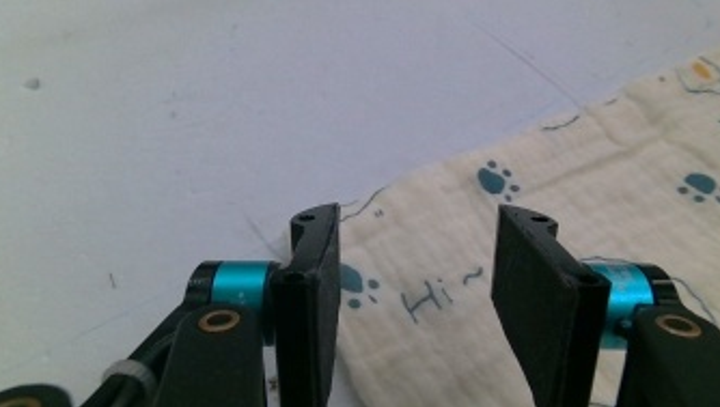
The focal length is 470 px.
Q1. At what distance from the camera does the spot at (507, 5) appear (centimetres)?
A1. 24.4

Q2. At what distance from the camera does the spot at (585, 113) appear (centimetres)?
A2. 19.4

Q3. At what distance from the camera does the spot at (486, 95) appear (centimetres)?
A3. 19.7

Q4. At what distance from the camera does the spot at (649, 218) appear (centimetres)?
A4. 16.0

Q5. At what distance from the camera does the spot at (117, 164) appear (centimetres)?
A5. 16.2

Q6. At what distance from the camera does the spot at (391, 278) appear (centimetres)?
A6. 14.0

